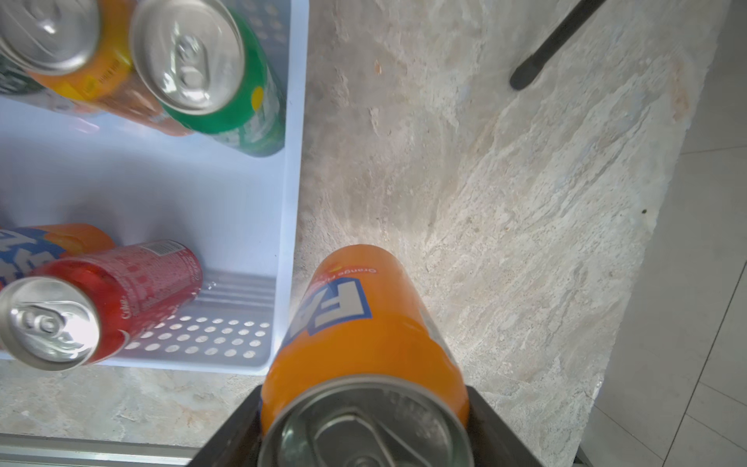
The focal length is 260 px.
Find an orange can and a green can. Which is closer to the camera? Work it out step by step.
Orange can: pixel (364, 386), depth ≈ 7.3 cm
Green can: pixel (198, 54), depth ≈ 13.4 cm
Depths: 7.3 < 13.4
Answer: orange can
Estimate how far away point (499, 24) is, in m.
0.25
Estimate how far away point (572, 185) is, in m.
0.28
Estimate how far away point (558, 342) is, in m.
0.31
